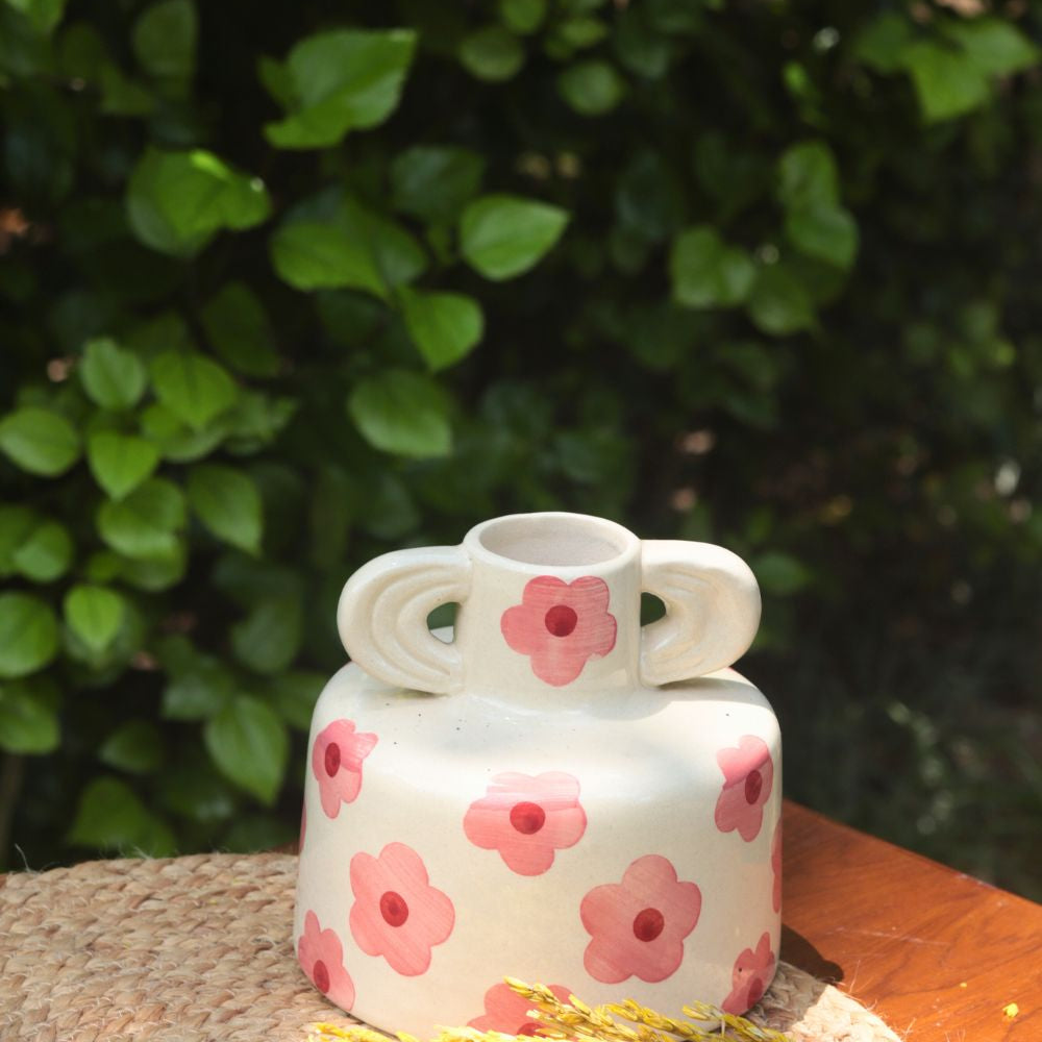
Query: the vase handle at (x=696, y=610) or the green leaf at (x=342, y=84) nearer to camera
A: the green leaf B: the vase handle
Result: B
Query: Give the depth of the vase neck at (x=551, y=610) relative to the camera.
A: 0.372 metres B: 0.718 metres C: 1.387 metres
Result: B
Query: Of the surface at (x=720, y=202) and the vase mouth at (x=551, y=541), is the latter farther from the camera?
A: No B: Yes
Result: A
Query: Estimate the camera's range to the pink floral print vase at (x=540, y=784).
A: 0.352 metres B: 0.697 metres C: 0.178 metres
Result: B
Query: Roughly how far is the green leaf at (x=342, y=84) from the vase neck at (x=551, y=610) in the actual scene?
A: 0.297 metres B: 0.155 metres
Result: A
